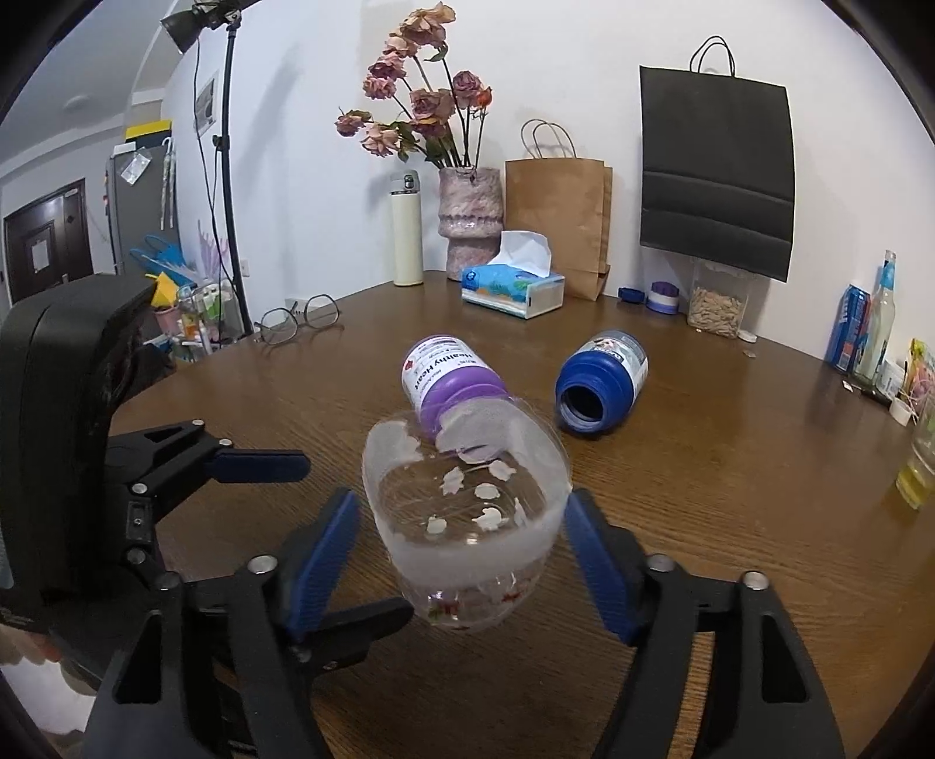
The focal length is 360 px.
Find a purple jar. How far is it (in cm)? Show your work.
Location: (443, 372)
Edge pixels: (410, 399), (480, 359)
Size in pixels = √((480 − 410)² + (399 − 359)²) = 81 px
Real size ≈ 5.5 cm
Distance from the camera = focal length × real size / size in pixels = 360 × 5.5 / 81 = 24.4 cm
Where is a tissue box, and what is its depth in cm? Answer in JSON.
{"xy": [504, 288], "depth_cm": 50.3}
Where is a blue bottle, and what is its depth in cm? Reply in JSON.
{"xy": [599, 386], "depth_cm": 23.5}
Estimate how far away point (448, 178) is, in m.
0.599
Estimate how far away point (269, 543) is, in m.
0.179
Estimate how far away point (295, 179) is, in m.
0.971
